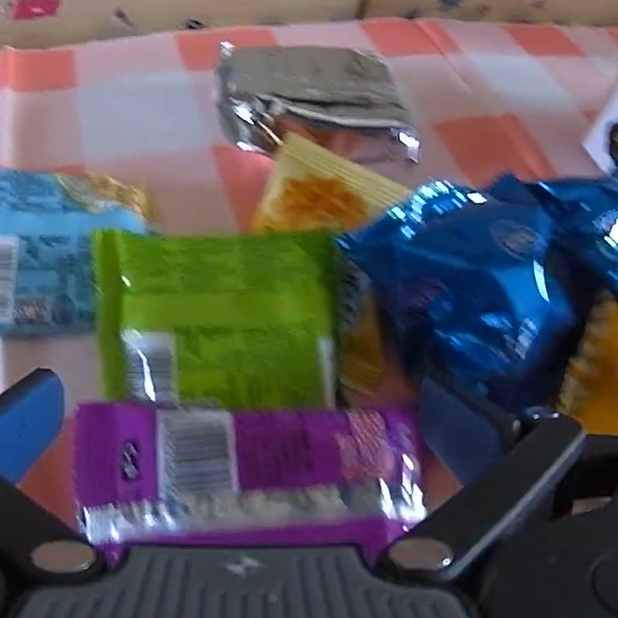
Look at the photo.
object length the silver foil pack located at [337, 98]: 0.082 m
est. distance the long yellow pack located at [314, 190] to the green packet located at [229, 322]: 0.068 m
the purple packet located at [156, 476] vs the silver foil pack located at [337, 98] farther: The silver foil pack
